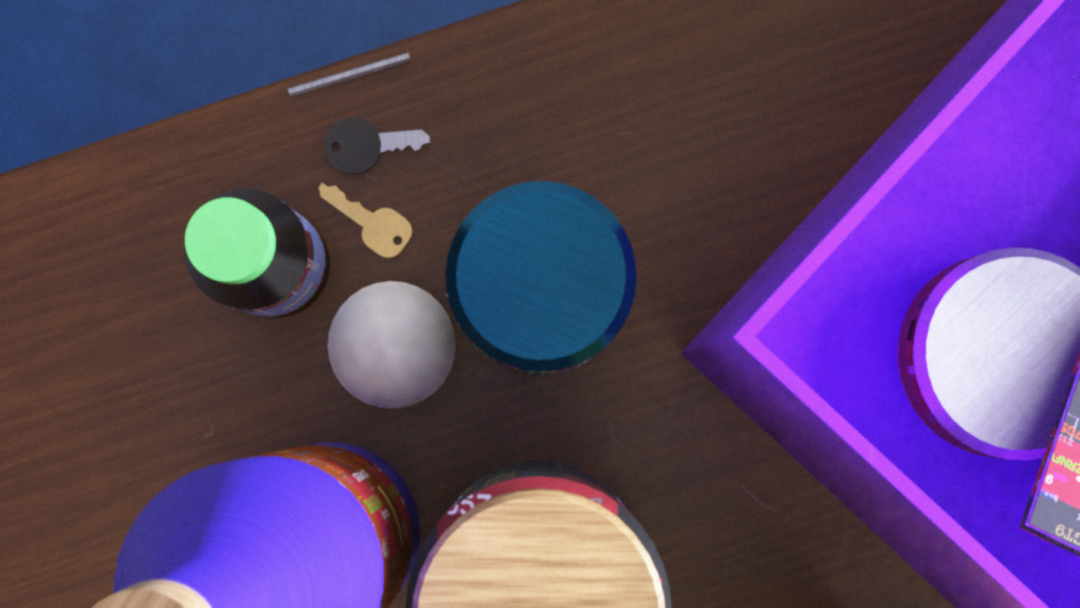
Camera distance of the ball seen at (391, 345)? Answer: around 57.9 cm
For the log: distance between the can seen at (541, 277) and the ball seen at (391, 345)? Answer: around 9.4 cm
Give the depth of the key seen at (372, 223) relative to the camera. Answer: around 63.0 cm
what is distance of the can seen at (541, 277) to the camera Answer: around 51.0 cm
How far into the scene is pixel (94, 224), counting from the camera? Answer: around 63.3 cm
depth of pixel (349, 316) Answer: around 58.7 cm
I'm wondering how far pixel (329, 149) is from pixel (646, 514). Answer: around 20.4 cm
